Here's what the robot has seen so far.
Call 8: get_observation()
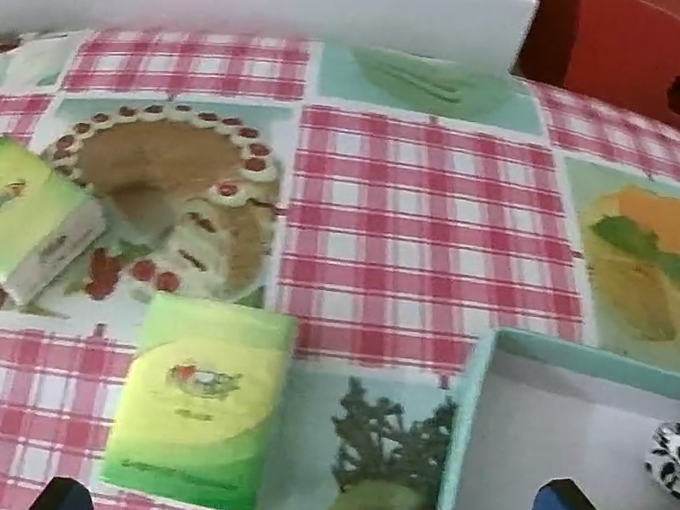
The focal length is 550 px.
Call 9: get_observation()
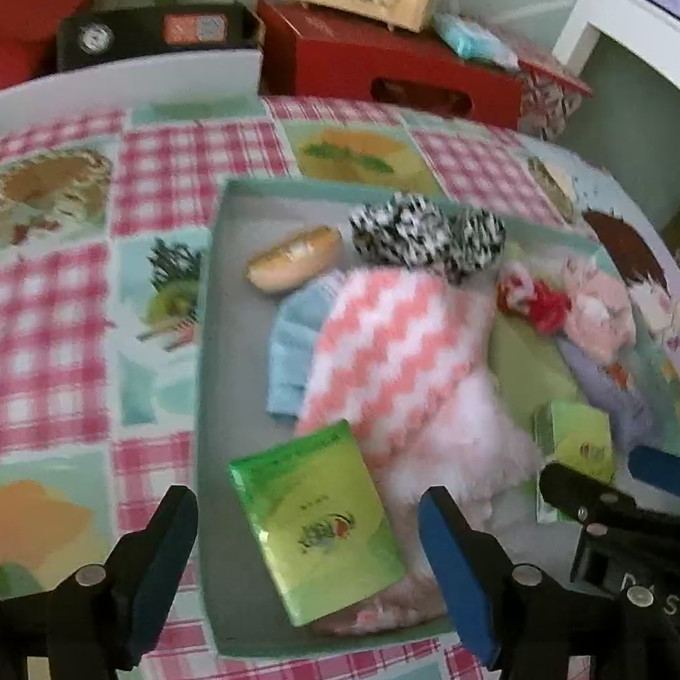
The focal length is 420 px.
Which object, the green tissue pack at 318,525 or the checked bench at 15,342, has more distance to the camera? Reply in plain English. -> The checked bench lies farther out.
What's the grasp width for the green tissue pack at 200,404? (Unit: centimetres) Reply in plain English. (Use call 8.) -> About 4.5 cm across.
